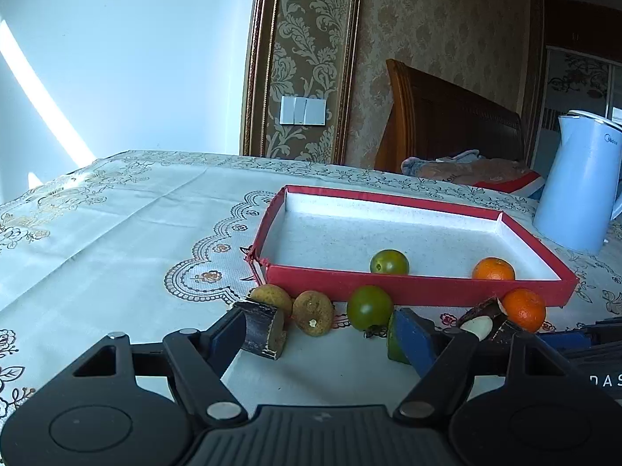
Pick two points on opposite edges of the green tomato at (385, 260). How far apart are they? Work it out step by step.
Actual size ~ 3.2 cm
Opposite edges: (371, 260), (408, 262)
Size in the image = sqrt((408 - 371)**2 + (262 - 260)**2) = 37 px
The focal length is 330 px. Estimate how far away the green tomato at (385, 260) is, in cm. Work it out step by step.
Depth = focal length * actual size / size in the image = 330 * 3.2 / 37 = 28.5 cm
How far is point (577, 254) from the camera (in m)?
0.423
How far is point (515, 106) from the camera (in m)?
2.296
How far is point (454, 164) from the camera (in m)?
1.327
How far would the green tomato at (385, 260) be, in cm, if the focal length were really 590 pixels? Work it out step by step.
Depth = focal length * actual size / size in the image = 590 * 3.2 / 37 = 51.0 cm
